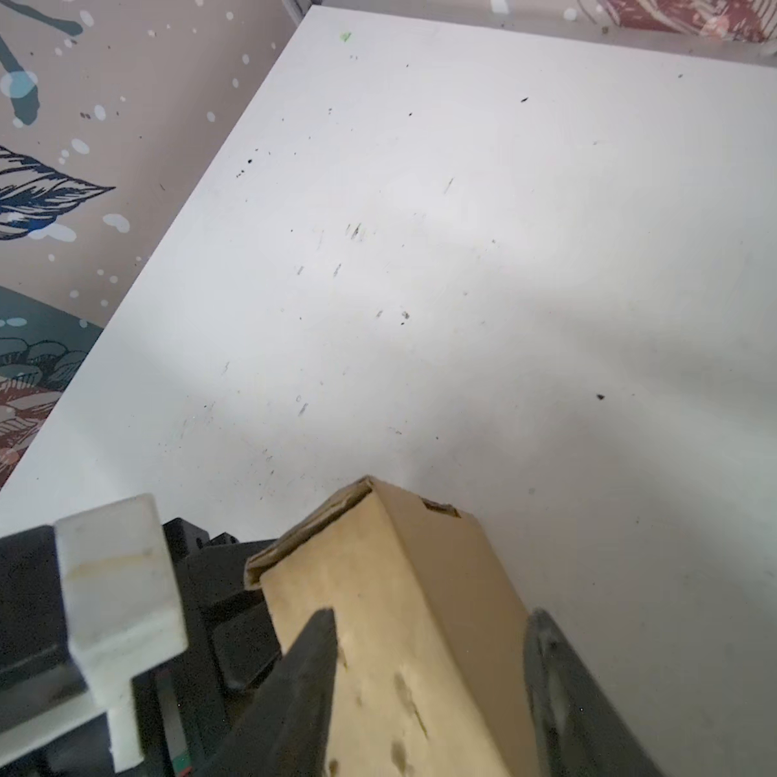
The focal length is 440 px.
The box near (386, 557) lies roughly 4.2 cm from the fingertips.
